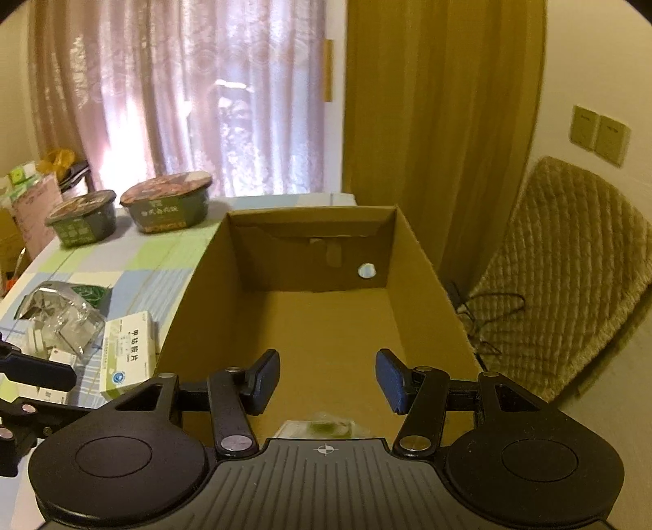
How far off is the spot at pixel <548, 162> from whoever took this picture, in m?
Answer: It's 0.511 m away.
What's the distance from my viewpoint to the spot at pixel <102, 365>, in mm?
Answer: That's 289 mm.
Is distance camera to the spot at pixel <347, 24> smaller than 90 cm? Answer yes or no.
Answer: Yes.
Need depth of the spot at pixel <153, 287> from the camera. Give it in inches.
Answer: The depth is 17.2 in.
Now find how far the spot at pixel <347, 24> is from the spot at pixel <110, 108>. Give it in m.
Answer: About 1.392 m, straight-line.
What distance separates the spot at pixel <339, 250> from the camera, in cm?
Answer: About 38.7 cm.
